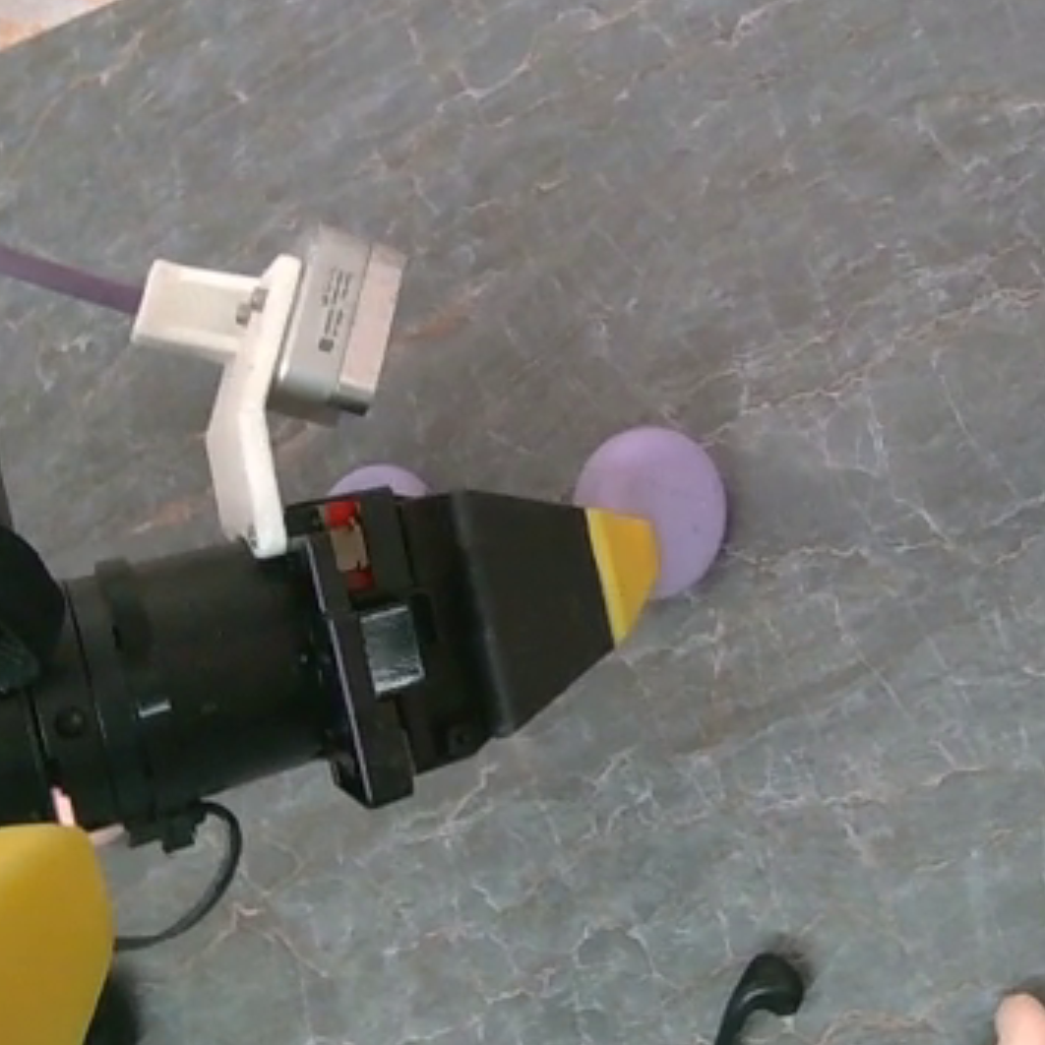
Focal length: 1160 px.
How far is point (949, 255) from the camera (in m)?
0.352
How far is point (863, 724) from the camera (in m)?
0.315
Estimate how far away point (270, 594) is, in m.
0.245
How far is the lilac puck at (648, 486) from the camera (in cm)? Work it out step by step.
True span ≈ 5.0 cm
Edges: (608, 440), (713, 560)
Span in pixels = √((713 − 608)² + (560 − 440)²) = 159 px
Depth = focal length × true span / span in pixels = 1160 × 5.0 / 159 = 36.5 cm
